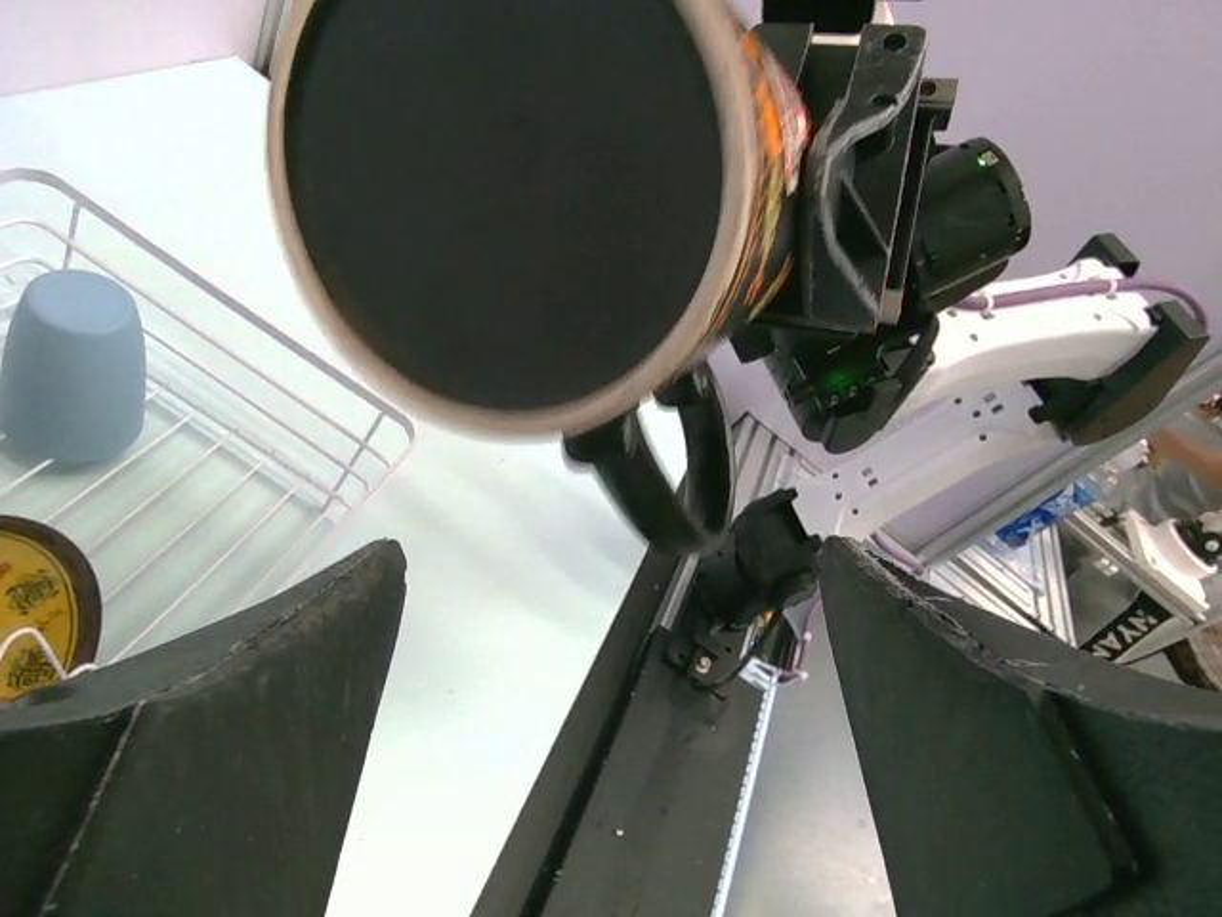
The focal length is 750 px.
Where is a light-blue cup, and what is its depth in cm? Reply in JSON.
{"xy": [73, 373], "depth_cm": 42.6}
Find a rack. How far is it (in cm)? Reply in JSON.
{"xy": [260, 449], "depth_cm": 57.3}
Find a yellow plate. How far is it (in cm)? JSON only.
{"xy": [48, 583], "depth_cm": 38.2}
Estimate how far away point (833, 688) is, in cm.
75.0
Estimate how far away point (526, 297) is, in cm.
14.8
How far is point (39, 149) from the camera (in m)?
0.631
